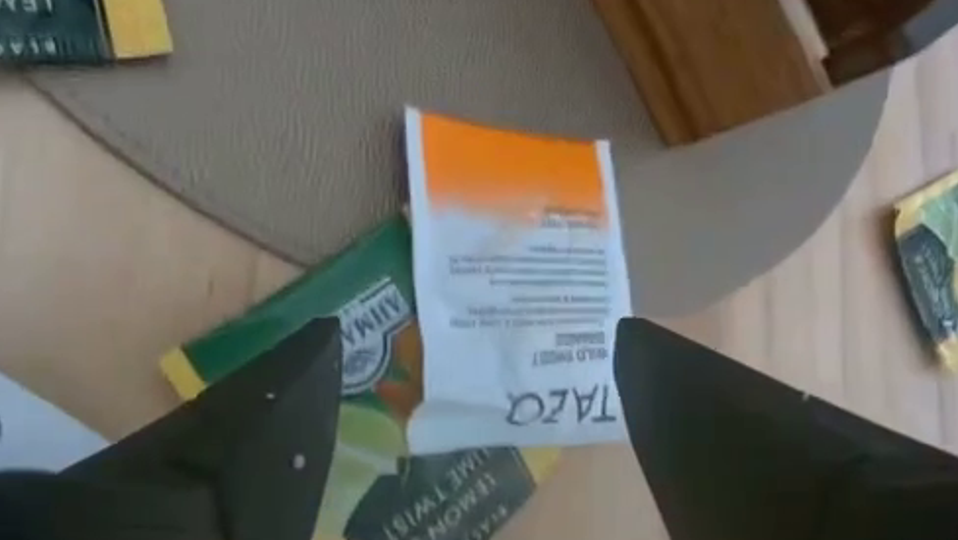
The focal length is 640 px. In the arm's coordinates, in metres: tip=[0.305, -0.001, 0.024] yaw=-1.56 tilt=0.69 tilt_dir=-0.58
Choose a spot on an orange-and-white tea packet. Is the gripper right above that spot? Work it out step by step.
Orange-and-white tea packet: at (521, 270)
Where the gripper would land: (411, 347)
Error right in the picture ~ 0.027 m
Error up in the picture ~ 0.019 m
Picture right, in the arm's axes = (cos(yaw), sin(yaw)) = (cos(-1.56), sin(-1.56)) = (0.011, -1.000)
Picture up, in the arm's axes = (-sin(yaw), cos(yaw)) = (1.000, 0.011)
Move = error right * picture right + error up * picture up = 0.027 * (0.011, -1.000) + 0.019 * (1.000, 0.011) = (0.019, -0.027) m
New position = tip + move = (0.305, -0.001) + (0.019, -0.027) = (0.324, -0.028) m
Length of the move = sqrt(0.019**2 + (-0.027)**2) = 0.033 m
Lined up (within 0.02 m)? 0.033 >= 0.02, so no
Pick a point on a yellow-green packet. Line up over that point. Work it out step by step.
Yellow-green packet: at (949, 238)
Where the gripper would land: (411, 347)
Error right in the picture ~ 0.233 m
Error up in the picture ~ 0.044 m
Picture right, in the arm's axes = (cos(yaw), sin(yaw)) = (cos(-1.56), sin(-1.56)) = (0.011, -1.000)
Picture up, in the arm's axes = (-sin(yaw), cos(yaw)) = (1.000, 0.011)
Move = error right * picture right + error up * picture up = 0.233 * (0.011, -1.000) + 0.044 * (1.000, 0.011) = (0.047, -0.233) m
New position = tip + move = (0.305, -0.001) + (0.047, -0.233) = (0.352, -0.234) m
Length of the move = sqrt(0.047**2 + (-0.233)**2) = 0.238 m
Lined up before moving (within 0.02 m)? 0.238 >= 0.02, so no
